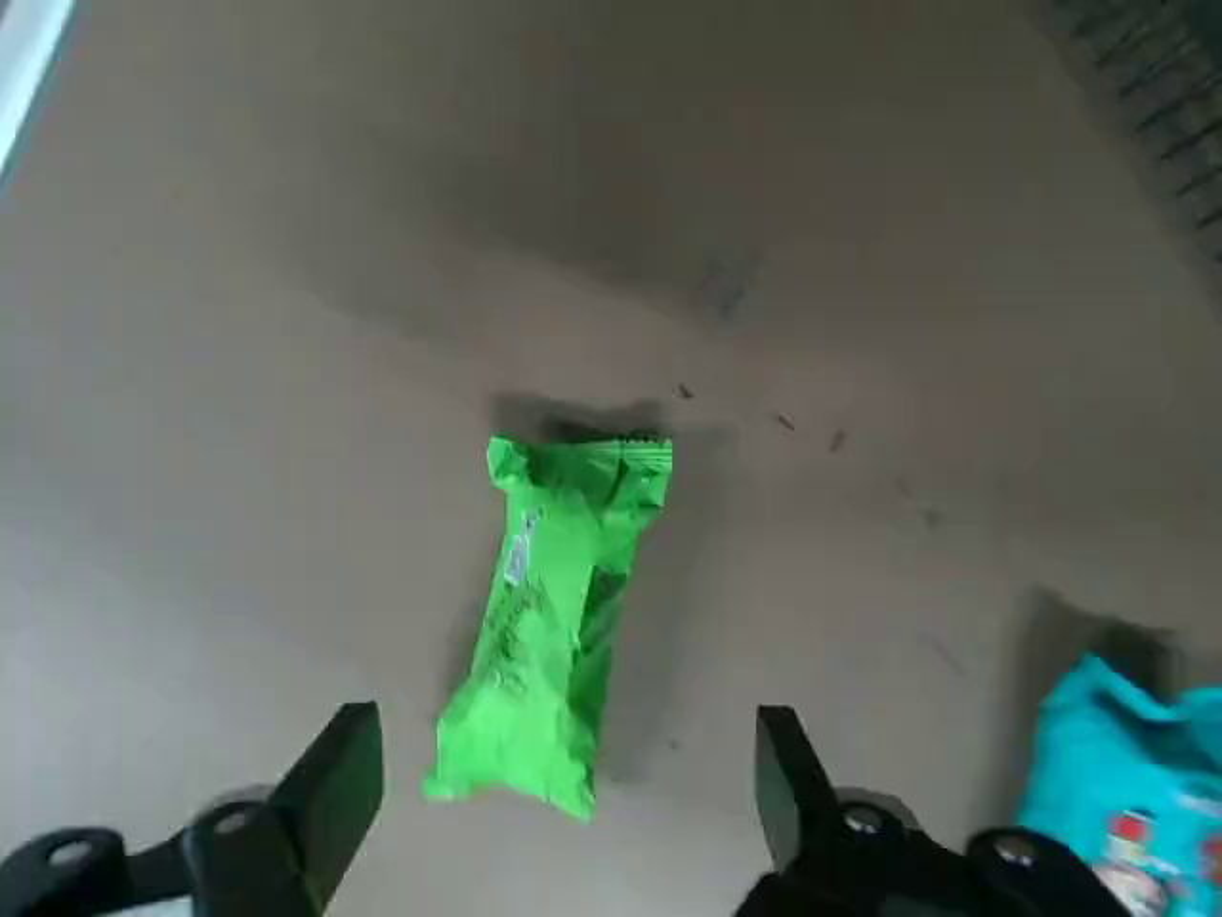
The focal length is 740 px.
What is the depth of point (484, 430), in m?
0.261
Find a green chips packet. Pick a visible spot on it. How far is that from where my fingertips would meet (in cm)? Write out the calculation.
Where the fingertips would meet: at (573, 721), depth ≈ 15.6 cm
Green chips packet: at (520, 726), depth ≈ 22.3 cm
Ahead = object depth − fingertip depth = 22.3 − 15.6 = 6.7 cm
Right of the fingertips ≈ -2.0 cm
Down from the fingertips ≈ 2.5 cm
Total distance = √(ahead² + right² + down²) = √(6.7² + (-2.0)² + 2.5²) = 7.4 cm
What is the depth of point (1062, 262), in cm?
25.7
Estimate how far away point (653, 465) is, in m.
0.239
